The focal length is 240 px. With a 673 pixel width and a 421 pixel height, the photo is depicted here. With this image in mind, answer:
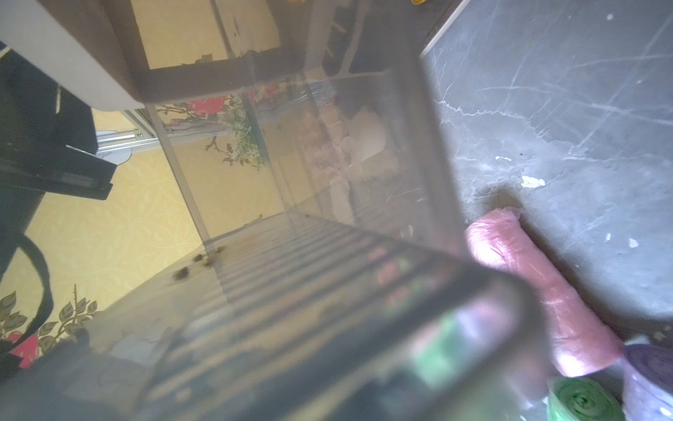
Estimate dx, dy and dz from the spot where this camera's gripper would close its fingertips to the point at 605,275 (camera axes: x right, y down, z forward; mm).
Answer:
(157, -15, 47)

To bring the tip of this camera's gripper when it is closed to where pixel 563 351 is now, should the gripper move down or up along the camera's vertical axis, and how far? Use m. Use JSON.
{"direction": "down", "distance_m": 0.028}

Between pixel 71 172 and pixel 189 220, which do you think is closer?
pixel 71 172

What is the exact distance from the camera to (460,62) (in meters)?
0.19

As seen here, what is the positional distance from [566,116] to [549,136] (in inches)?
0.52

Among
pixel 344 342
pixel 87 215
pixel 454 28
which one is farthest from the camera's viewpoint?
pixel 87 215

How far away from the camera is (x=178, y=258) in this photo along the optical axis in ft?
2.24

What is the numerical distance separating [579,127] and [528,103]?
0.108ft

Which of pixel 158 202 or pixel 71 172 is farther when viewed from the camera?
pixel 158 202

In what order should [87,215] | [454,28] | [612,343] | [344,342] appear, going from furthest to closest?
[87,215] → [454,28] → [612,343] → [344,342]

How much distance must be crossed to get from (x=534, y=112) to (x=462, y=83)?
0.06 m

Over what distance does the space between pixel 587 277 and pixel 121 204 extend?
932mm

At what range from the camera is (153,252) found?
0.67 m

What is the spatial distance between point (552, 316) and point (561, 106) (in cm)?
12.1

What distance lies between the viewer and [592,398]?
0.503 ft

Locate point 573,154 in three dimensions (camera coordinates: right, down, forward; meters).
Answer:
(0.137, -0.032, 0.141)

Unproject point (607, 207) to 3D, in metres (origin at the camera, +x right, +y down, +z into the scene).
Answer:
(0.149, -0.002, 0.134)

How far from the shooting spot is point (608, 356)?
5.25 inches

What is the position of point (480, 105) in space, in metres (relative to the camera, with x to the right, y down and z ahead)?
(0.108, -0.079, 0.188)

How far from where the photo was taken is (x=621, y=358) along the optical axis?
0.15 m

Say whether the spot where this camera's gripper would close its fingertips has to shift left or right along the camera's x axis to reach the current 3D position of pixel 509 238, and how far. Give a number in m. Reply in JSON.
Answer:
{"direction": "right", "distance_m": 0.117}

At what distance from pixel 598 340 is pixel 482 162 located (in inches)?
5.05

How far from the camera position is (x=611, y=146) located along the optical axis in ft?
0.41

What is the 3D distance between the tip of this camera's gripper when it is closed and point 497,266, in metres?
0.14

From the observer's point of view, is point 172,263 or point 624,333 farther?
point 172,263

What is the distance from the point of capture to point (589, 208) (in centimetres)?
14.2

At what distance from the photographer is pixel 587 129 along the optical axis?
0.13 m
